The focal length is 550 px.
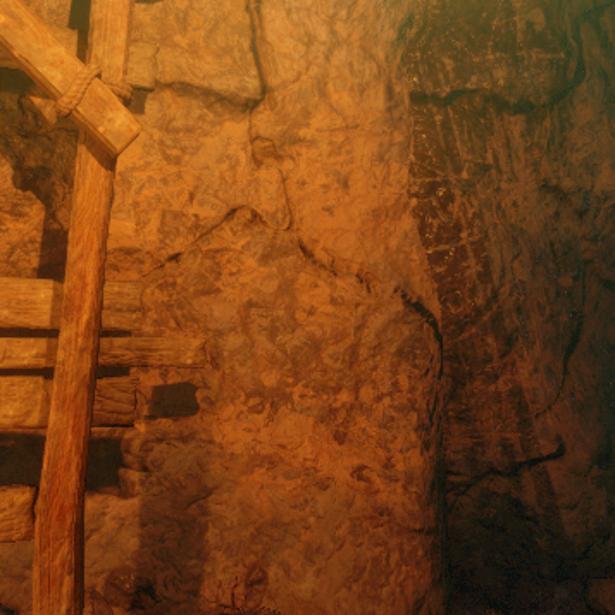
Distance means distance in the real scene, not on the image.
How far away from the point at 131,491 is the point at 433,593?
1.92 meters

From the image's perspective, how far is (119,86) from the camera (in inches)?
95.4

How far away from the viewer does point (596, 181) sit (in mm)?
4402

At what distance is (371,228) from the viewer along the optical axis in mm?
3733

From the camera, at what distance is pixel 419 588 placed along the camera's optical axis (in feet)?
11.8

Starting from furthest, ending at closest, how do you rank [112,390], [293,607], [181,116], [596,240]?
[596,240] → [293,607] → [181,116] → [112,390]

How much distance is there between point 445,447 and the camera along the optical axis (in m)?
4.24

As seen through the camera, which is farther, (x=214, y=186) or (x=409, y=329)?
(x=409, y=329)

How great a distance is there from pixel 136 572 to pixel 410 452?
6.03 feet

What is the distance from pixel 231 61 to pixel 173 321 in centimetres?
166

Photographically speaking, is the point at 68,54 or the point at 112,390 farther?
the point at 112,390

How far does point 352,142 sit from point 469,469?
2.47m

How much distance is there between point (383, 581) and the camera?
353 cm

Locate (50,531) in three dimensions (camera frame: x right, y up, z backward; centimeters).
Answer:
(-117, -99, -256)

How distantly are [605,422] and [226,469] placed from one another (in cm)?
281

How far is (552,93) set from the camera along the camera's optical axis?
3996mm

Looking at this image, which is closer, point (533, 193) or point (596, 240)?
point (533, 193)

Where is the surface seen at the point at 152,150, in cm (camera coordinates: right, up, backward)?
(-95, 96, -318)

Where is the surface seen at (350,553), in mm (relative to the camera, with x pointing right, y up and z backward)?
(233, -1427, -3543)

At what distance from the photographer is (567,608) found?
156 inches

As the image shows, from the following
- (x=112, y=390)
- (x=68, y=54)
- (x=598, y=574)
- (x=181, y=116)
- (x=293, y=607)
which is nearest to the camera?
(x=68, y=54)

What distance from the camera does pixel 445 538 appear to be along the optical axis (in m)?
4.07

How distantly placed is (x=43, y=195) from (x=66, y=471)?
1.52 m
